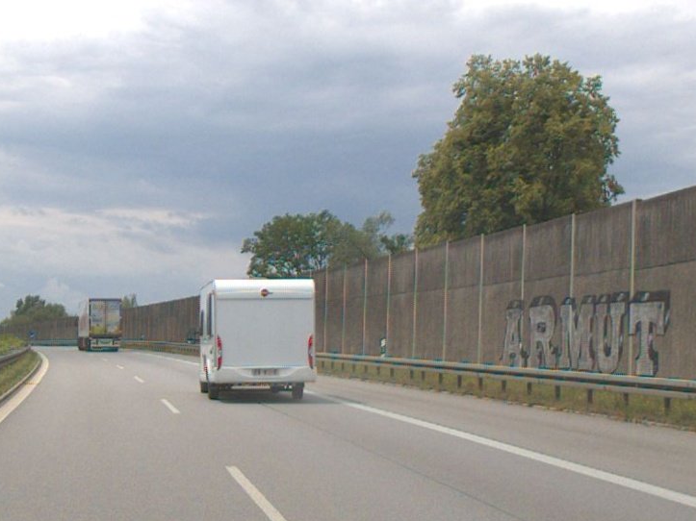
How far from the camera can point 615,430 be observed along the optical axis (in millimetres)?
24359

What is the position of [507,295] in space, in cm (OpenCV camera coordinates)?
(439, 95, 4392)

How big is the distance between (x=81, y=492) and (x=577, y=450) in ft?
25.1

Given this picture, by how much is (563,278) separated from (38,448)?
70.3 feet

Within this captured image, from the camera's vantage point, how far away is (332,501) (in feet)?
46.3

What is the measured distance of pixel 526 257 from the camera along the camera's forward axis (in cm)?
4247

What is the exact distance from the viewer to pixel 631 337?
34.7 m

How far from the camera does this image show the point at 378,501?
14155 mm

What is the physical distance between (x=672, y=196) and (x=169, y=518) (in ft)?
71.9

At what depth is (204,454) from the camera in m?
19.5

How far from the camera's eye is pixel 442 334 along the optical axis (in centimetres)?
5072

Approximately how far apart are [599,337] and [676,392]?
9.88 meters

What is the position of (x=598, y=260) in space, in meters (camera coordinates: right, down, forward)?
(5.75, 0.03, 36.99)

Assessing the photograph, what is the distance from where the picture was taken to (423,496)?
14612mm

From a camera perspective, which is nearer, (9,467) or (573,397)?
(9,467)

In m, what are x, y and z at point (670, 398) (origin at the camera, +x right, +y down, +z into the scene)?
(5.74, 2.37, 28.66)

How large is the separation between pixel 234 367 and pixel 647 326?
8.77 m

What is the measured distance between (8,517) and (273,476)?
4313 mm

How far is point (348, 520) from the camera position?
41.6ft
